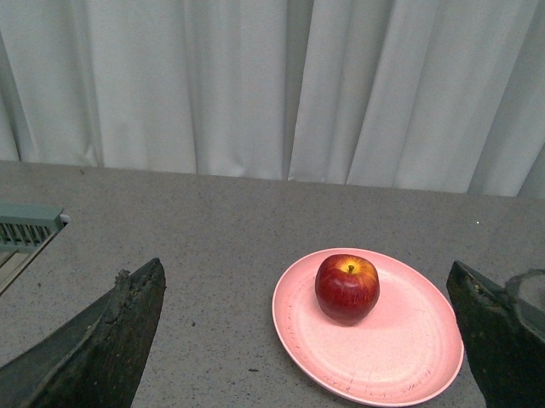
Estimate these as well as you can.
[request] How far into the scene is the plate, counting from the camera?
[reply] I'd estimate 39.9 centimetres.
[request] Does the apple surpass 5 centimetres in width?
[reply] Yes.
